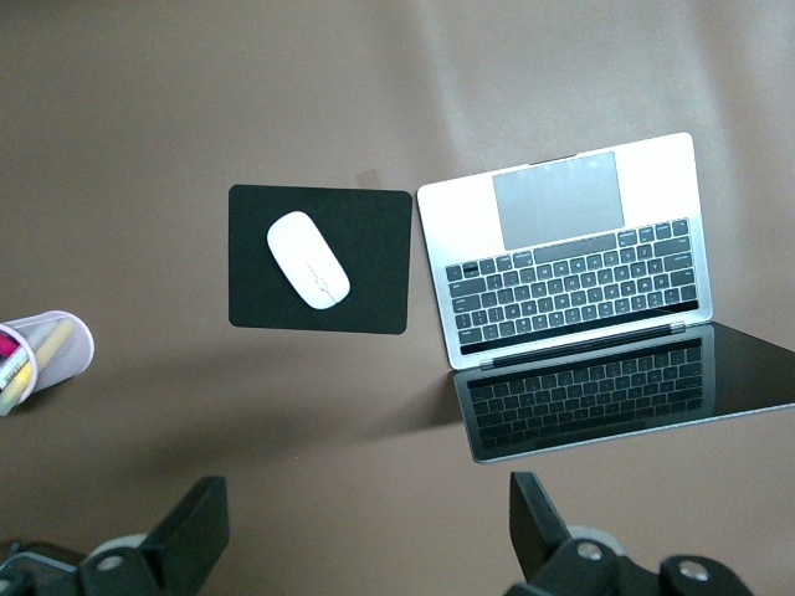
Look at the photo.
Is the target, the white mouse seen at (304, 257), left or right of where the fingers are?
The answer is left.
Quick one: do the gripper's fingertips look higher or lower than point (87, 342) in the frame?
In the frame, the gripper's fingertips appear lower than point (87, 342).
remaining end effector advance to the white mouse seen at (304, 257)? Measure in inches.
Around 14.5 inches forward.
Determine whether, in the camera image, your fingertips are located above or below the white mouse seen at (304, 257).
In the camera image, the fingertips are below the white mouse seen at (304, 257).
